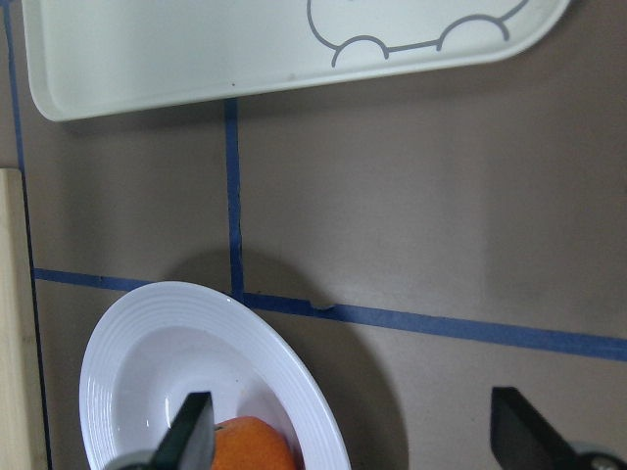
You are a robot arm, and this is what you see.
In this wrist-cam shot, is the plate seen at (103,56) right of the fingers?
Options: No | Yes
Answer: No
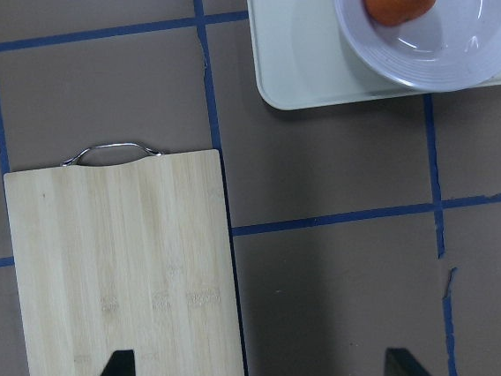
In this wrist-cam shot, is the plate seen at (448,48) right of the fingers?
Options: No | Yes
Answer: Yes
